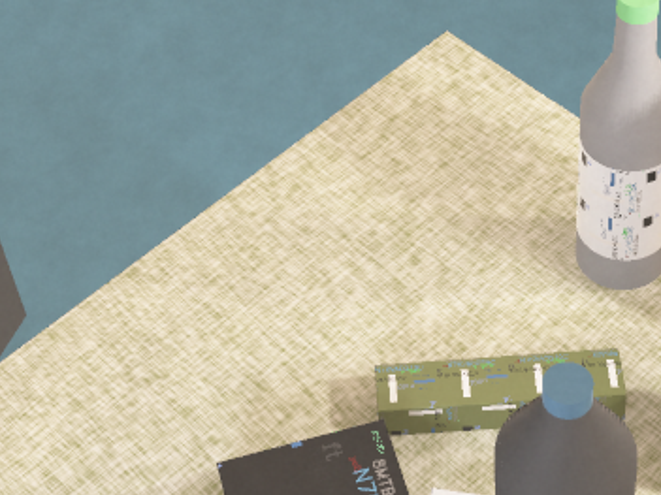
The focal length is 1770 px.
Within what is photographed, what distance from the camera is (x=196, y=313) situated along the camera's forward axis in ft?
4.90

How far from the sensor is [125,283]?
1520 mm

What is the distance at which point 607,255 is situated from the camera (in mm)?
1442

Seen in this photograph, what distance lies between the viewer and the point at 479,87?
1629mm

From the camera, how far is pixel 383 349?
1.46m

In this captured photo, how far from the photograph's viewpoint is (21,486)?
4.598ft

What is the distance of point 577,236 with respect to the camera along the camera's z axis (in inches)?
57.95

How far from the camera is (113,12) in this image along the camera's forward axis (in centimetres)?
275.5
